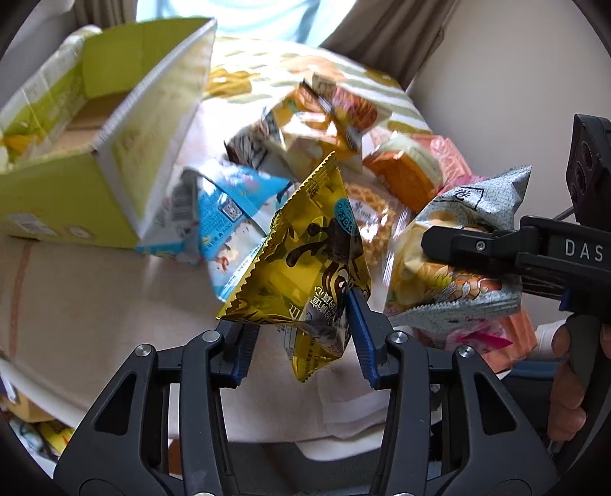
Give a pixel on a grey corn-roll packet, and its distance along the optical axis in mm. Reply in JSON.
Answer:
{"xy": [454, 272], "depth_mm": 91}

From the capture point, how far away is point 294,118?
7.29 inches

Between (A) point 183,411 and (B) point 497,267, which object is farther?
(B) point 497,267

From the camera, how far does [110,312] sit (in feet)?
0.448

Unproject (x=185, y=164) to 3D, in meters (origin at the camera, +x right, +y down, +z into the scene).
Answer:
(-0.128, -0.073, 0.220)

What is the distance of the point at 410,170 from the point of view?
0.250 m

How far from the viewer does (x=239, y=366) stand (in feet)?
0.223

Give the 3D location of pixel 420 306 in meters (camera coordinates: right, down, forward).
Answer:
(0.057, 0.036, 0.104)

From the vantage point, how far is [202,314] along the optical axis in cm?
16.3

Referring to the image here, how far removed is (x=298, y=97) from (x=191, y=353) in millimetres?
217

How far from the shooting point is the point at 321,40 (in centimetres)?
104.2

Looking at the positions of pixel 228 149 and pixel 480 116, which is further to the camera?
pixel 480 116

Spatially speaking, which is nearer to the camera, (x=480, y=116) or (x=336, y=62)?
(x=480, y=116)

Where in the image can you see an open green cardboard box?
(76, 153)

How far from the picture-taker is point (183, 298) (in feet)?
0.537

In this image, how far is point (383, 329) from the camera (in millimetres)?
82

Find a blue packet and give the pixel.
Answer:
[225, 214]

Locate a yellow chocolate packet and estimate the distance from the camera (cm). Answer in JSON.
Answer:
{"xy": [306, 260], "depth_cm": 9.0}

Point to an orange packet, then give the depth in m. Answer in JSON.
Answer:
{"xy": [405, 179], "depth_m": 0.259}

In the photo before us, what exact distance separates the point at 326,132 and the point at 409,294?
0.136m

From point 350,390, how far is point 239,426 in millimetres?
88

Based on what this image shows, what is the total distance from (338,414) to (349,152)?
20.2 centimetres

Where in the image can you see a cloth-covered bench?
(96, 290)
